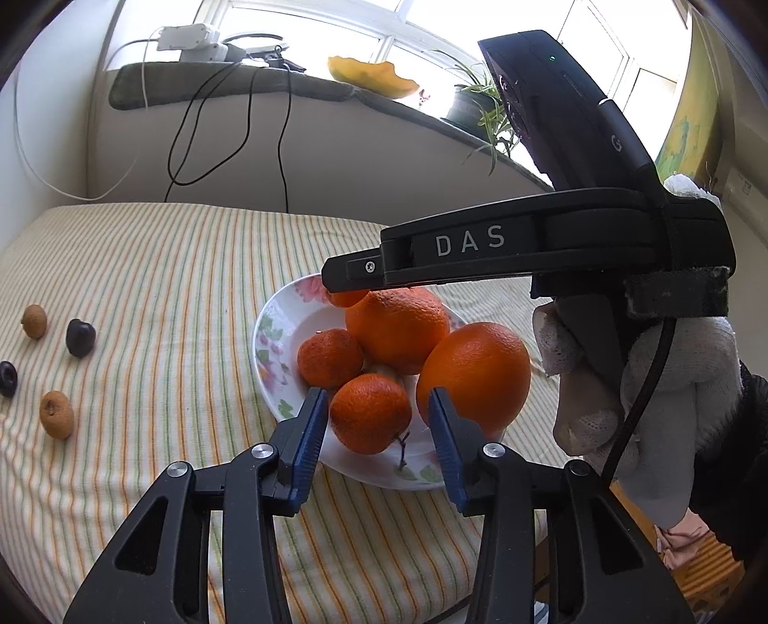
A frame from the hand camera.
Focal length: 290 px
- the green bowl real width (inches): No green bowl in view
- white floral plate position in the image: (276, 345)
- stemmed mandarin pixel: (369, 420)
